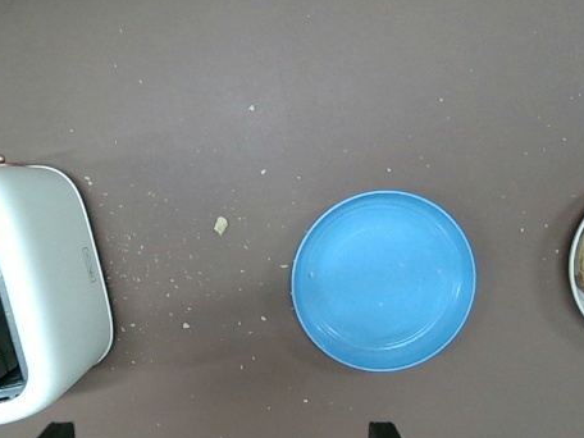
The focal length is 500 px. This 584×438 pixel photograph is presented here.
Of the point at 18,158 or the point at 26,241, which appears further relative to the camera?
the point at 18,158

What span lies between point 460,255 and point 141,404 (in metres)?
0.399

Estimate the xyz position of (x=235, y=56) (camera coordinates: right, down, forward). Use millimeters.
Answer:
(-62, -174, 539)

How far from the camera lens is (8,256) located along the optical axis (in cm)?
38.3

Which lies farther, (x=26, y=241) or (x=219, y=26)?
(x=219, y=26)

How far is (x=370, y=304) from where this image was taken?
558 mm

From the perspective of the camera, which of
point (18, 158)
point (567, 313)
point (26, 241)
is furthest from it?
point (567, 313)

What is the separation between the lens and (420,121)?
0.553 metres

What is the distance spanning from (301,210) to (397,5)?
23.9 centimetres

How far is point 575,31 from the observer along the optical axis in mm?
555

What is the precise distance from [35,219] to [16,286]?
2.42 inches

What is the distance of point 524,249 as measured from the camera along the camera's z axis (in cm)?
56.8

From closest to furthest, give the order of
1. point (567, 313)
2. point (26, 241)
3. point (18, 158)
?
1. point (26, 241)
2. point (18, 158)
3. point (567, 313)

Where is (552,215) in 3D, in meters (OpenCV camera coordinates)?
(0.286, -0.003, 0.567)

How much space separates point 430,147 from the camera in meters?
0.556

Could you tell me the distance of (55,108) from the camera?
0.533m

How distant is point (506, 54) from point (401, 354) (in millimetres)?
342

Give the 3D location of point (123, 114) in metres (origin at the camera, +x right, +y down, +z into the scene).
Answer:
(-0.185, -0.114, 0.537)

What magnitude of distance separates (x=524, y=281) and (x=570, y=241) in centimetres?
6.6

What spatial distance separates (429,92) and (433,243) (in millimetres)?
163

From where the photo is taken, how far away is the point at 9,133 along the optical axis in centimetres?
53.2

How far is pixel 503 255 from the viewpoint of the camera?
568 millimetres

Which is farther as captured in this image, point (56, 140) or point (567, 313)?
point (567, 313)
